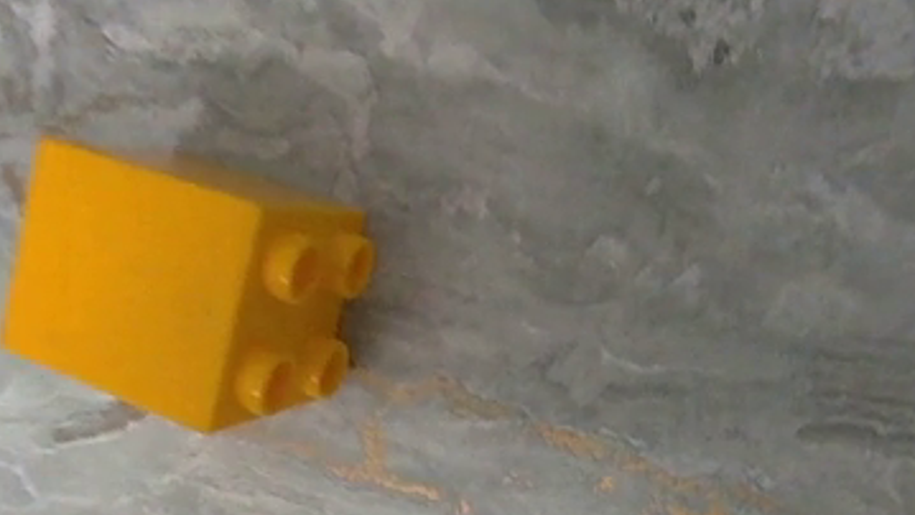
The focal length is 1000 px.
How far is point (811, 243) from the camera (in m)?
0.131
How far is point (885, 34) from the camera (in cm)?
12.6
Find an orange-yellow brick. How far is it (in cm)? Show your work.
Pixel: (184, 286)
Edge pixels: (18, 250), (337, 330)
Size in pixels = √((337 − 18)² + (330 − 250)²) = 329 px
True size ≈ 4.7 cm
Depth = focal length × true size ÷ size in pixels = 1000 × 4.7 ÷ 329 = 14.3 cm
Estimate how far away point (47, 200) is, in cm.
13.9
